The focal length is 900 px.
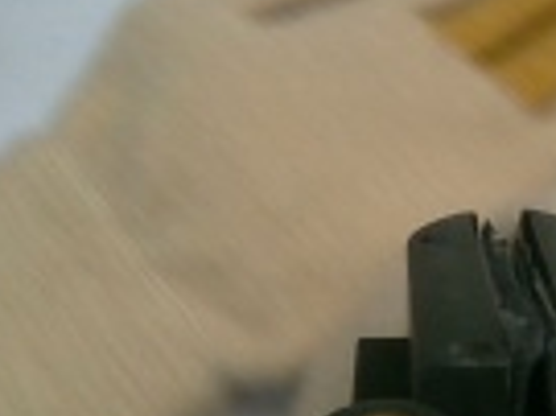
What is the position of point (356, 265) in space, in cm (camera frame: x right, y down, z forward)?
(1.5, 1.1, 17.2)

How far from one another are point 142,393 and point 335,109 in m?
0.068

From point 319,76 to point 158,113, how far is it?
0.034m

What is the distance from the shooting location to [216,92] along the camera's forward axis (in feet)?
0.617

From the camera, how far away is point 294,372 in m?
0.171

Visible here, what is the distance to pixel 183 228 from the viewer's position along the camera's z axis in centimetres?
17.9

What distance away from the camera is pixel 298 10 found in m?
0.207

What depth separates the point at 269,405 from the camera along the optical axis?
174 mm

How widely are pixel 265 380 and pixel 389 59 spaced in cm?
7.5

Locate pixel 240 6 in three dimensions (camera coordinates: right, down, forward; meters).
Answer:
(-0.007, -0.044, 0.202)

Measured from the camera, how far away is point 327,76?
0.192m

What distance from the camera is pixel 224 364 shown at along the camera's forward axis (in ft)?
0.560

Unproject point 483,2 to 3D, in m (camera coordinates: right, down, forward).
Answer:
(0.050, -0.049, 0.211)

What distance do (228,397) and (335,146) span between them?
5.4 centimetres

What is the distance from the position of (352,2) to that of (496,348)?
0.141 meters

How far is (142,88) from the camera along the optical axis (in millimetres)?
192

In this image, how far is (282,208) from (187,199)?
1.9 centimetres

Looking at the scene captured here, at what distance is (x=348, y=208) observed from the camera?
6.94 inches
